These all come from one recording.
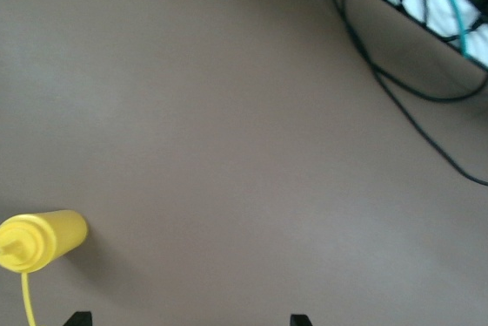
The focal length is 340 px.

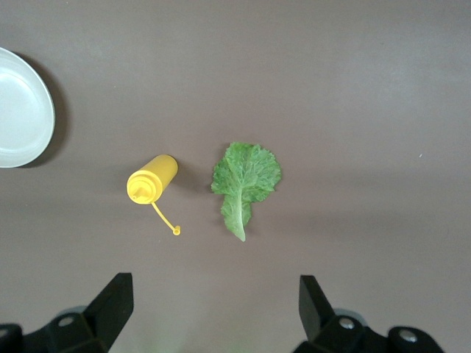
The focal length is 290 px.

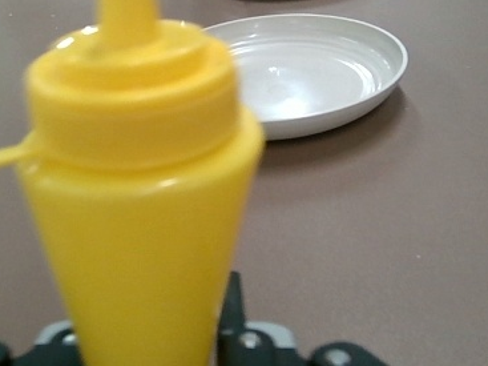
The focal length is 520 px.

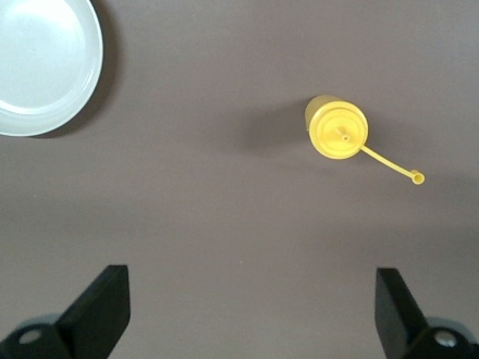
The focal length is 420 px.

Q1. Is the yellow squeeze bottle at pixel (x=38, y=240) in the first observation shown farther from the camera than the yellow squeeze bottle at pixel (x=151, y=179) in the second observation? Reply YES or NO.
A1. NO

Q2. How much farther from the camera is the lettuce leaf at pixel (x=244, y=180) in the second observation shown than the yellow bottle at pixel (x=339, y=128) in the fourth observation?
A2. 171 millimeters

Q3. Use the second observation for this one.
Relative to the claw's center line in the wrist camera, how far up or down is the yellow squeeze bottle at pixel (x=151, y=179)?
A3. up by 33 millimeters

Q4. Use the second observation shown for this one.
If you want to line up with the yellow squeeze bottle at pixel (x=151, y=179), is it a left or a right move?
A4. left

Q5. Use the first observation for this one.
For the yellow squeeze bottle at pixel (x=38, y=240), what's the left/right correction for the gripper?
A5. left by 128 millimeters

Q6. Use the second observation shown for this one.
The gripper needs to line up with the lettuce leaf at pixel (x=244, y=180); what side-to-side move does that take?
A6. right by 27 millimeters

